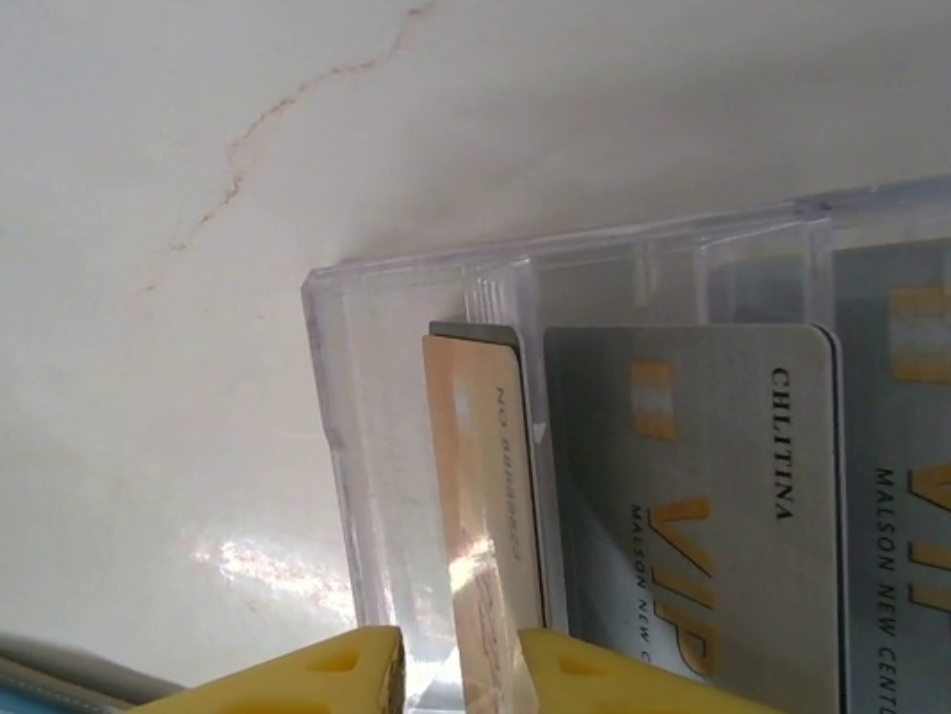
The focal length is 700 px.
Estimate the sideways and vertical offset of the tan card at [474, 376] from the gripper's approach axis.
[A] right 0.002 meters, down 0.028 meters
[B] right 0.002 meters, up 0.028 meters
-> B
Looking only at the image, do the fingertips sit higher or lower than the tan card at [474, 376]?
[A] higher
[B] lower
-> B
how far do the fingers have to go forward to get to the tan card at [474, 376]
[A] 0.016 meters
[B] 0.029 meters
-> B
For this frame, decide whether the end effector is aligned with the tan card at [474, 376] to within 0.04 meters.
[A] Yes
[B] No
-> A
